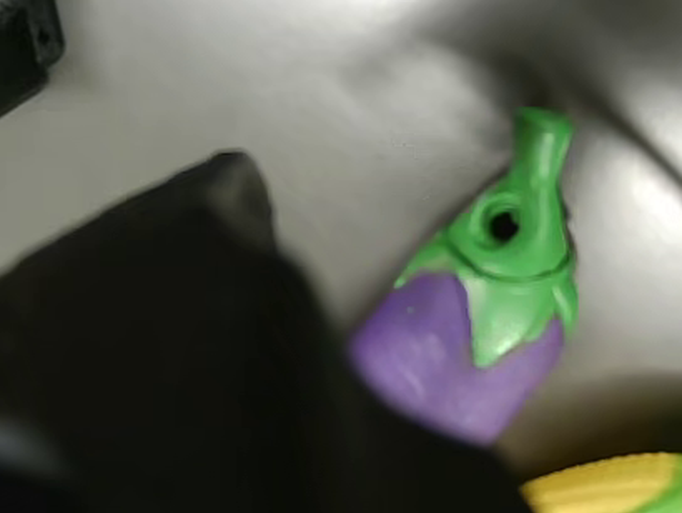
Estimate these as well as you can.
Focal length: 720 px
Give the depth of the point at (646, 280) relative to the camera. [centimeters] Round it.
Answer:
Somewhere near 15 cm.
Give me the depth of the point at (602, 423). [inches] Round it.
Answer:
The point at (602, 423) sits about 7 in away.
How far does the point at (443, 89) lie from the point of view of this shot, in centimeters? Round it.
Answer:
Looks like 14 cm.
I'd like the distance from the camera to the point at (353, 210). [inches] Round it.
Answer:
Maybe 6 in.
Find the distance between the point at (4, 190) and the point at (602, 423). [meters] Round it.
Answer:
Somewhere around 0.18 m.
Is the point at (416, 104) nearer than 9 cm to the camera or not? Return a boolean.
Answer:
false
